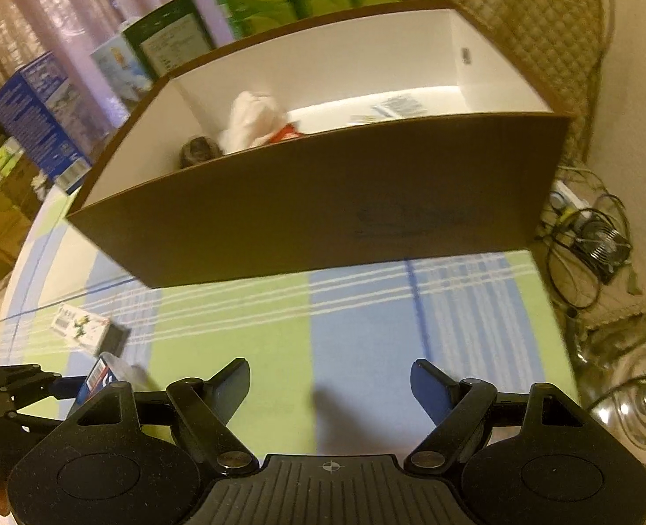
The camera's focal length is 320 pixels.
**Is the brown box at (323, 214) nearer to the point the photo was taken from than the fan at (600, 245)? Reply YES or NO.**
YES

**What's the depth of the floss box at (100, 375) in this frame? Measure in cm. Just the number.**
20.8

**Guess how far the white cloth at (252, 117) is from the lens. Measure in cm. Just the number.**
31.4

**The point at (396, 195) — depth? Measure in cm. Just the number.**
17.7

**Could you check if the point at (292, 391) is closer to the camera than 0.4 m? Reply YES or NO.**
YES

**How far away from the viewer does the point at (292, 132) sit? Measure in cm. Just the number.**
32.0

